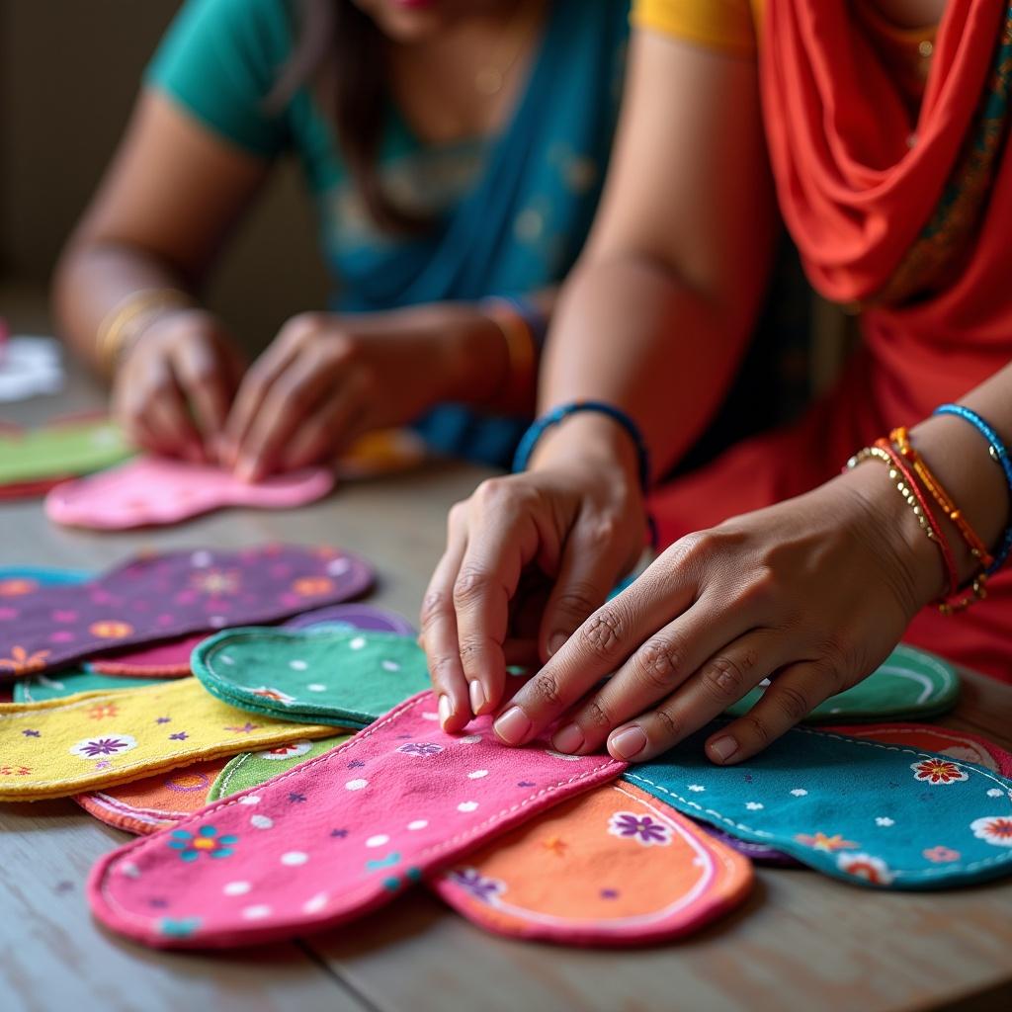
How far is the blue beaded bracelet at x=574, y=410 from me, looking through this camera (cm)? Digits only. 91.2
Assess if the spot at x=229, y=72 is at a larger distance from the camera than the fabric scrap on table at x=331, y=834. yep
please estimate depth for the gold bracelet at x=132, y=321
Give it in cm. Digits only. 125.7
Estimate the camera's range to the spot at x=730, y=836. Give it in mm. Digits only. 675
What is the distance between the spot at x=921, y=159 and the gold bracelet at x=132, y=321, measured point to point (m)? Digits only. 0.578
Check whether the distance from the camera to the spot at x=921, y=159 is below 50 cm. nope
